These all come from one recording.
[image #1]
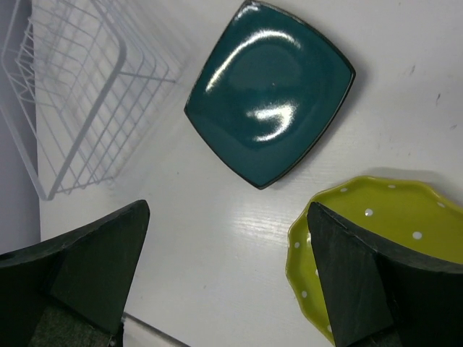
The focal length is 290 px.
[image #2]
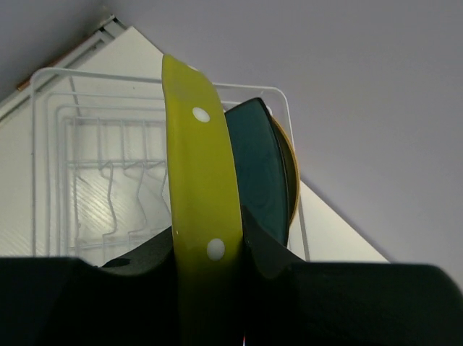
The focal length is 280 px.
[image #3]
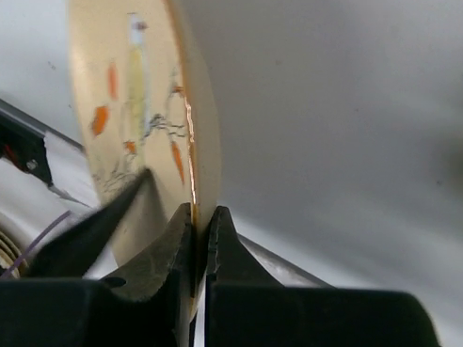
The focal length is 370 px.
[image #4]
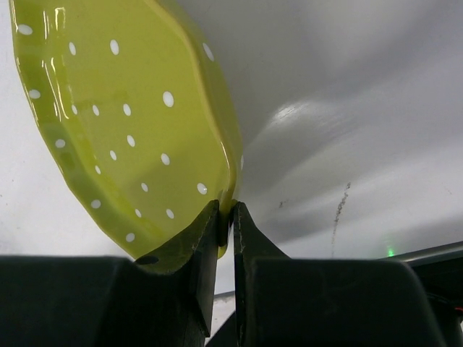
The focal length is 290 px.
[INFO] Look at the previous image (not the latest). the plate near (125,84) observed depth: 20 centimeters
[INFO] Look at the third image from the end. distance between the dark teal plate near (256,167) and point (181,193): 20 centimeters
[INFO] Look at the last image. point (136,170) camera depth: 22 centimeters
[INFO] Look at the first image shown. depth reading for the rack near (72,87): 60 centimeters
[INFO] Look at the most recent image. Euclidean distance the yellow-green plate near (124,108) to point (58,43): 6 centimeters
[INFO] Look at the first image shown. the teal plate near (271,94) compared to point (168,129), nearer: the teal plate near (271,94)
